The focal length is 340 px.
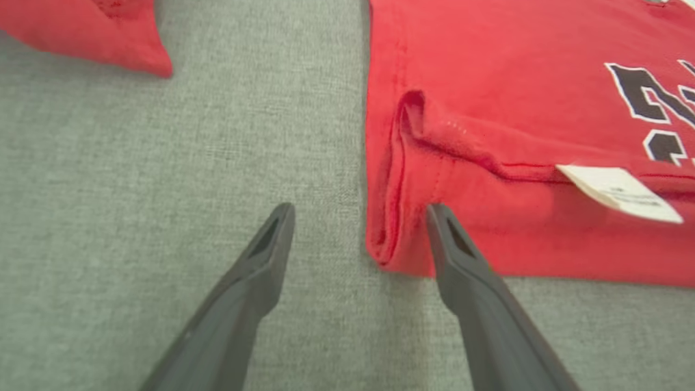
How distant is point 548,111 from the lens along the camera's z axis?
149mm

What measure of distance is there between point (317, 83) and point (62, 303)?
10.4cm

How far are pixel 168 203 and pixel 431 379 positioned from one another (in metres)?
0.091

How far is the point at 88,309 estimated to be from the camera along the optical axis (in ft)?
0.285

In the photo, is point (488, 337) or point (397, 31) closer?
point (488, 337)

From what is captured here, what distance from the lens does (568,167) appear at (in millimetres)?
120

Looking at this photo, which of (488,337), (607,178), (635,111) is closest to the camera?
(488,337)

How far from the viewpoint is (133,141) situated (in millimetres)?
107

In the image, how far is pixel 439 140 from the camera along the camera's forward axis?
115mm

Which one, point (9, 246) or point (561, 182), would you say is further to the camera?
point (561, 182)

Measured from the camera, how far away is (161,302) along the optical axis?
0.090 metres

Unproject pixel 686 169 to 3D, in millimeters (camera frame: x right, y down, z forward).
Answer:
(154, -12, 141)

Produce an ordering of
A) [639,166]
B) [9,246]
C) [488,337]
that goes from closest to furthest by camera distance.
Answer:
[488,337]
[9,246]
[639,166]

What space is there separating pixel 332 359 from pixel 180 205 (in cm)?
6.3

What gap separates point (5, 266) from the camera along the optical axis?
87 mm

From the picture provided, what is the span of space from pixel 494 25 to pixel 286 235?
169 millimetres

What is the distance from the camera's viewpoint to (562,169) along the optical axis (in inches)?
4.62

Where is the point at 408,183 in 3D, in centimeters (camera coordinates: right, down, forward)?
(2.0, -0.4, 11.1)

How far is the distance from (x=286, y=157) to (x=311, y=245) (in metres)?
0.032

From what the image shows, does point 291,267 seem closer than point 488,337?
No

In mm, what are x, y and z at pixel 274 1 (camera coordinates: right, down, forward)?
(-34, -90, 150)

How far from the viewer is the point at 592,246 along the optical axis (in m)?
0.124

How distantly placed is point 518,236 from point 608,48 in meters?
0.165
